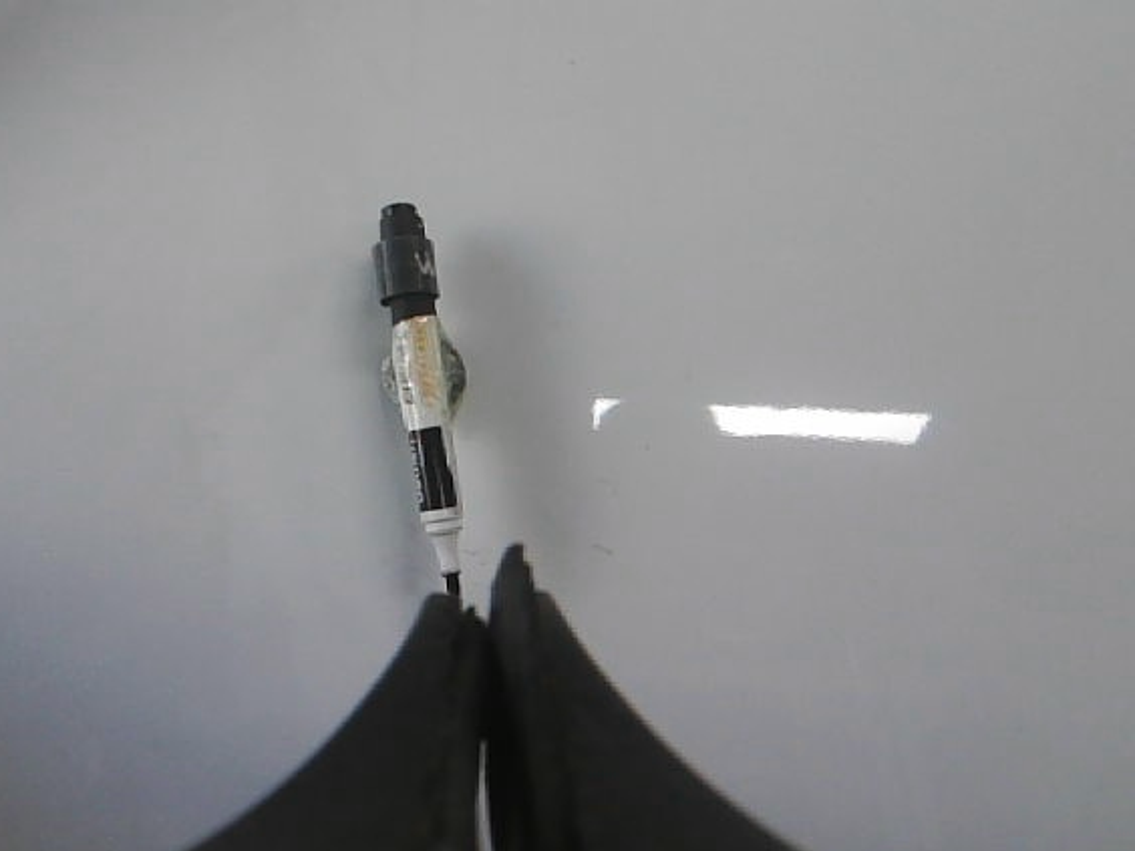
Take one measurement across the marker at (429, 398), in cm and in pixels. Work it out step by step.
Actual span ≈ 1.8 cm
Edge pixels: (400, 403), (449, 396)
Span in pixels = sqrt((449 - 400)^2 + (403 - 396)^2) = 49 px
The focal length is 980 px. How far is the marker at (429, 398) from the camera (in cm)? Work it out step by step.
Depth = focal length * actual span / span in pixels = 980 * 1.8 / 49 = 36.0 cm
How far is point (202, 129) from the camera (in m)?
0.375
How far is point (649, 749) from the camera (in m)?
0.086
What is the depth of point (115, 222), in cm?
37.3
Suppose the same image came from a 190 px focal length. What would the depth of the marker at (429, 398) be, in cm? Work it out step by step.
Depth = focal length * actual span / span in pixels = 190 * 1.8 / 49 = 7.0 cm
